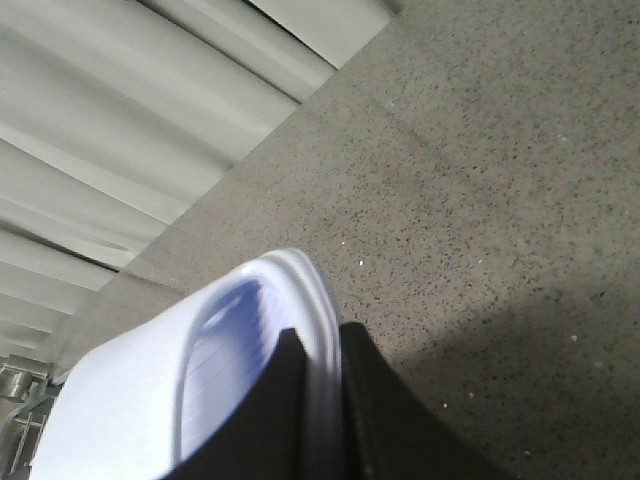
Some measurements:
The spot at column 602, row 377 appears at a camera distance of twenty-four centimetres.
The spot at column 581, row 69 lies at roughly thirty-three centimetres from the camera.
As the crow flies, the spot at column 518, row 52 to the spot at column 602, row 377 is twenty-five centimetres.
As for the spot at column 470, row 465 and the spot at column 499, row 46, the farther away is the spot at column 499, row 46.
